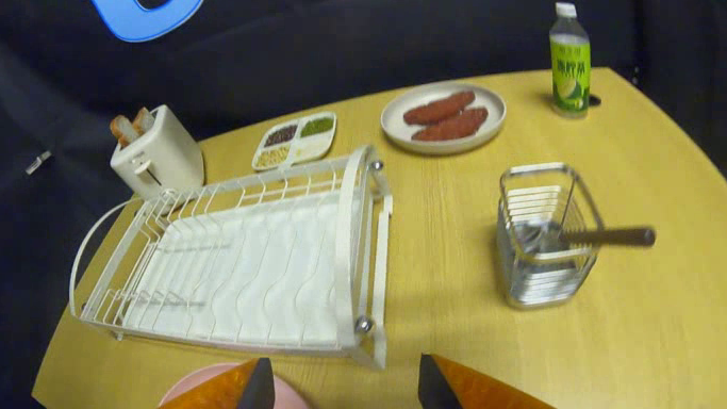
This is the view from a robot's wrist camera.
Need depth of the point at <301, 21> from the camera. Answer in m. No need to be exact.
Close to 0.62 meters.
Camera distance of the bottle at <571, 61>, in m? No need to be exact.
The bottle at <571, 61> sits about 0.40 meters away.
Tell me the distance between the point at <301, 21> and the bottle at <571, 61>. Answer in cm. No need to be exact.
approx 51 centimeters
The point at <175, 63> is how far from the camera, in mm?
Somewhere near 668 millimeters.
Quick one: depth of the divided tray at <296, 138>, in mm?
Maybe 619 millimeters.
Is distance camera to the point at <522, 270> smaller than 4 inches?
No.
